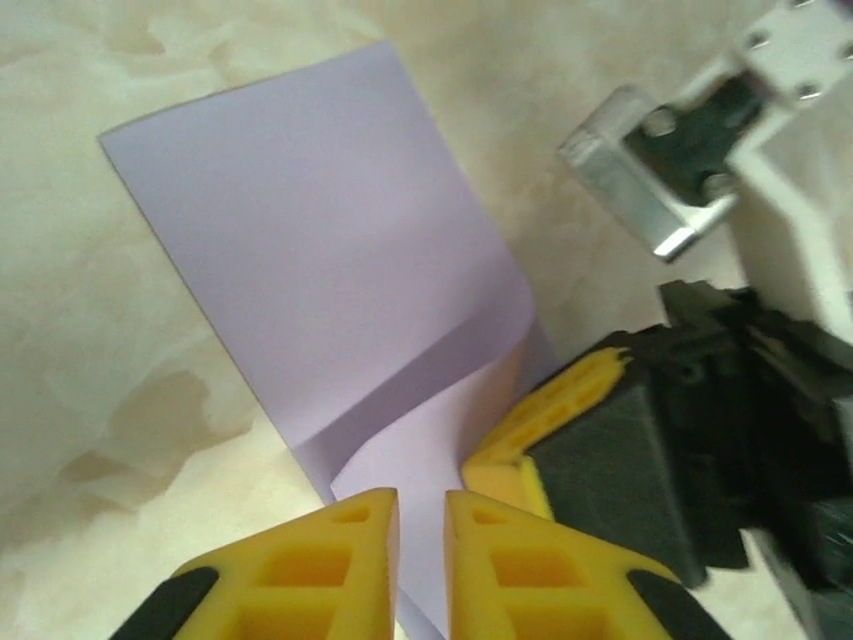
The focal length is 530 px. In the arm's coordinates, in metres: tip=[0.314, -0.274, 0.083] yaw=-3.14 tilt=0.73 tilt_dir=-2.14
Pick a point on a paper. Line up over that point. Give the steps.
Paper: at (307, 199)
Spot straight below the gripper: (320, 468)
Error right in the picture ≈ -0.008 m
Error up in the picture ≈ 0.082 m
Picture right, in the arm's axes = (cos(yaw), sin(yaw)) = (cos(-3.14), sin(-3.14)) = (-1.000, -0.002)
Picture up, in the arm's axes = (-sin(yaw), cos(yaw)) = (0.002, -1.000)
Move = error right × picture right + error up × picture up = -0.008 × (-1.000, -0.002) + 0.082 × (0.002, -1.000) = (0.008, -0.082) m
New position = tip + move = (0.314, -0.274) + (0.008, -0.082) = (0.322, -0.356) m
Length of the move = √(0.008² + (-0.082)²) = 0.082 m
Lined up before moving (within 0.02 m)? 0.082 ≥ 0.02, so no
